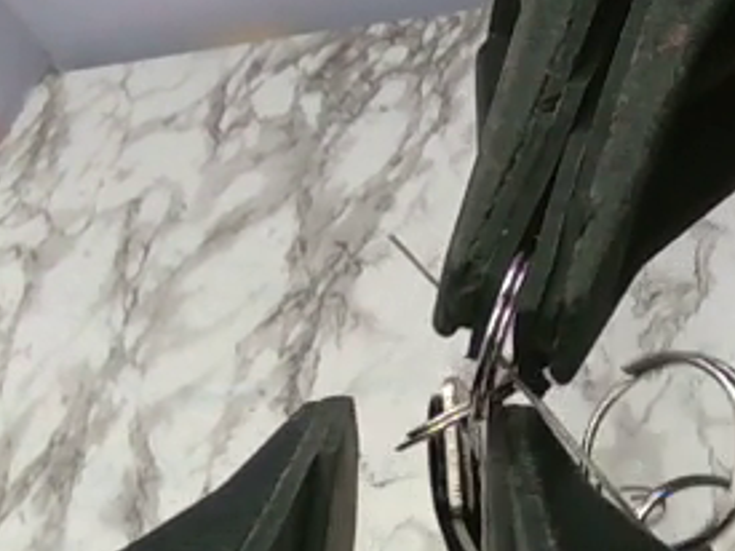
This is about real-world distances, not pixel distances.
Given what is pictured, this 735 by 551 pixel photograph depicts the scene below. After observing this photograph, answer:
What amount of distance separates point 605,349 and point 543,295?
0.433 metres

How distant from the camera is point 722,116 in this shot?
15.4 centimetres

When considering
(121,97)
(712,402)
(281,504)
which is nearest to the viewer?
(281,504)

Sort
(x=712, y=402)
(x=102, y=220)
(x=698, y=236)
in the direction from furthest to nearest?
1. (x=102, y=220)
2. (x=698, y=236)
3. (x=712, y=402)

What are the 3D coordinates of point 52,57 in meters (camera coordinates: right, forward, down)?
(-0.288, 0.999, -0.200)

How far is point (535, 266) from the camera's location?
0.119 meters

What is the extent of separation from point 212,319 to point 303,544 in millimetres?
576

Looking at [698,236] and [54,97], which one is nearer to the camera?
[698,236]

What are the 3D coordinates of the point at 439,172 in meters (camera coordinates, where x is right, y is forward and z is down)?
(0.048, 0.679, -0.066)

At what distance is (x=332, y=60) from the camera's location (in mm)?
812

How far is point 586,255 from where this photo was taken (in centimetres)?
11.8

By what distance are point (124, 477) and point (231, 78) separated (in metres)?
0.362

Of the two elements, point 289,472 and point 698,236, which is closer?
point 289,472

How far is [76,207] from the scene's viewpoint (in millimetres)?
819

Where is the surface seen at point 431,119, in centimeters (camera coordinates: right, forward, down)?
(4.5, 71.7, -10.6)

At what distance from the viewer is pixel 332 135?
0.750m

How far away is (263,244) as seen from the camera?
70.1 cm

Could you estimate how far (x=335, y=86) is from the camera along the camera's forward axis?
0.789 m

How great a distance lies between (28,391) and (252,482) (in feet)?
2.055

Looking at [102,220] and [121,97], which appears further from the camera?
[121,97]

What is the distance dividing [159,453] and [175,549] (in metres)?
0.540

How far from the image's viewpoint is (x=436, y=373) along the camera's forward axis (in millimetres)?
573

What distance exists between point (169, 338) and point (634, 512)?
0.330m
